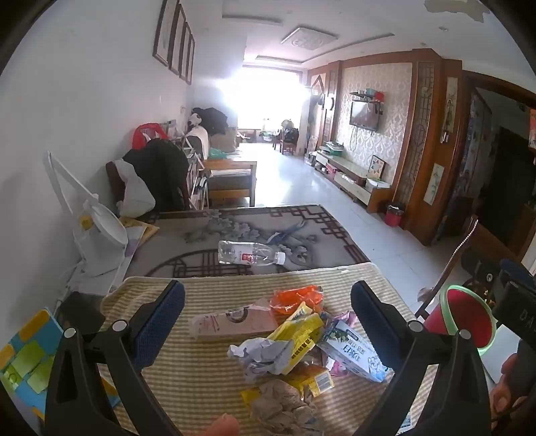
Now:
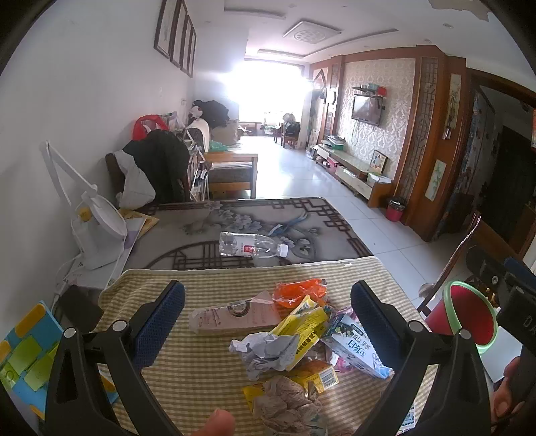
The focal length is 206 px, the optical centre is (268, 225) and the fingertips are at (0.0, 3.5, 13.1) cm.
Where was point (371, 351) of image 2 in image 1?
[366, 355]
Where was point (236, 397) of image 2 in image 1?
[234, 400]
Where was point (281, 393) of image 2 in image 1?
[277, 395]
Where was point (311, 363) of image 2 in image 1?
[308, 368]
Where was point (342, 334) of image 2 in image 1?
[337, 339]
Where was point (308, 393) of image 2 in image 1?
[304, 396]
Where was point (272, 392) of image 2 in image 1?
[268, 395]
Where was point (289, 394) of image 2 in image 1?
[285, 397]
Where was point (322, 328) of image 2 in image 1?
[317, 334]
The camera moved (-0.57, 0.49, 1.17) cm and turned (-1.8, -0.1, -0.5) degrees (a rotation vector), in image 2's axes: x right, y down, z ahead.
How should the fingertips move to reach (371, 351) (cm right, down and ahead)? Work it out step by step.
Match in image 1: (366, 355)
Lens distortion: too large to triangulate
Depth ≈ 25.6 cm
Right of the camera ≈ 16.5 cm
Down from the camera ≈ 20.1 cm
Offset = (right, down, depth) − fingertips = (16.5, 20.1, 25.6) − (0.0, 3.5, 13.1) = (16.5, 16.6, 12.5) cm
Would the fingertips close on that exact spot? no
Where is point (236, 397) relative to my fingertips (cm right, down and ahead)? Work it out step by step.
Match in image 1: (234, 400)
Lens distortion: too large to triangulate
Depth ≈ 23.4 cm
Right of the camera ≈ -4.9 cm
Down from the camera ≈ 26.5 cm
Offset = (right, down, depth) − fingertips = (-4.9, 26.5, 23.4) − (0.0, 3.5, 13.1) = (-4.9, 23.0, 10.3) cm
Would the fingertips close on that exact spot? no
